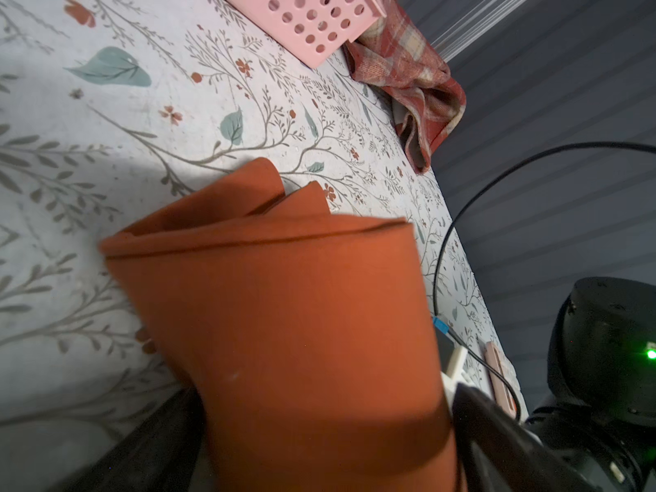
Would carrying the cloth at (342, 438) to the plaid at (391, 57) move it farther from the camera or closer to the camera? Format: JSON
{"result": "farther"}
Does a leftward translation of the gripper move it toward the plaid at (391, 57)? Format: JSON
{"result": false}
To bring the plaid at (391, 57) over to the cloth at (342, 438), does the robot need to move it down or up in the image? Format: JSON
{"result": "down"}
